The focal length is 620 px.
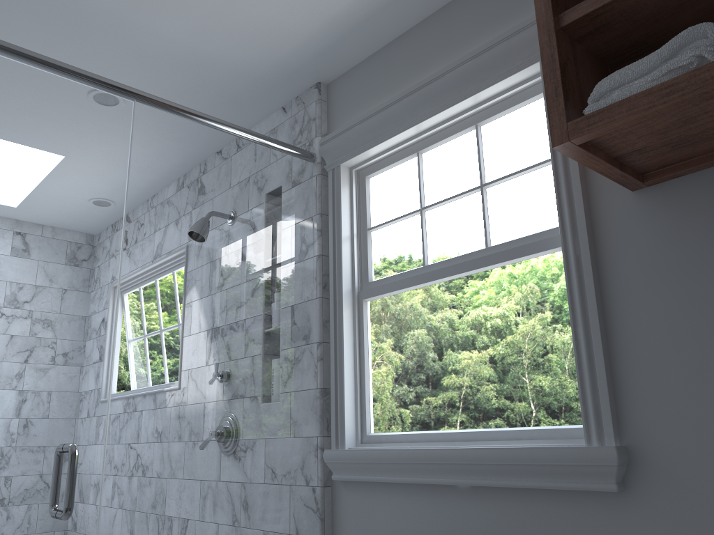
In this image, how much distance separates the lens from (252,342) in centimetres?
545

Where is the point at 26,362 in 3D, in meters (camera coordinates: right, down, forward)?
(-2.98, 0.86, 5.58)

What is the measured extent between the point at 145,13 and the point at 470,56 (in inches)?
42.9

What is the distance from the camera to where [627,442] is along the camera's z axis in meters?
1.38

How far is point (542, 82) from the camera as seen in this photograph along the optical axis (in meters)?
1.68

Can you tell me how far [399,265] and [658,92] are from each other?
14.4 meters

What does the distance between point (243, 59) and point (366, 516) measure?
1.67m

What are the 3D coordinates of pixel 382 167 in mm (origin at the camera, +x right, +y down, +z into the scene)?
(93, -367, 2266)

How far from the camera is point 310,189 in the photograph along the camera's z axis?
653cm

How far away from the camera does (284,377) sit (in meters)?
5.27

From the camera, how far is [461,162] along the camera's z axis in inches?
151

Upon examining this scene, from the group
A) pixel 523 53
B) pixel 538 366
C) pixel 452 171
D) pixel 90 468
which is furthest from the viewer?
pixel 538 366

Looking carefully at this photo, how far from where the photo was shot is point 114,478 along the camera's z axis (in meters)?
5.02

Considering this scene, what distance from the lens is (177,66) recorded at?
2.36m

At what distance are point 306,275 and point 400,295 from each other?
9.25 metres

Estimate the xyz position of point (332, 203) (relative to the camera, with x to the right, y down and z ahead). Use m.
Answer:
(-0.09, -0.24, 2.30)

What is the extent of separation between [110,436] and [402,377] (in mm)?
9577

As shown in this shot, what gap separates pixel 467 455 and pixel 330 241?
3.13ft

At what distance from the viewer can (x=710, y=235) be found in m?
1.32

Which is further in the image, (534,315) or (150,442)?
(534,315)

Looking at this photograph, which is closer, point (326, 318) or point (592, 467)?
point (592, 467)

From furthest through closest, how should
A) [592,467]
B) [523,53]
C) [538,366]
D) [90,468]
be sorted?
[538,366] → [90,468] → [523,53] → [592,467]

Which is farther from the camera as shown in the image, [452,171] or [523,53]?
[452,171]
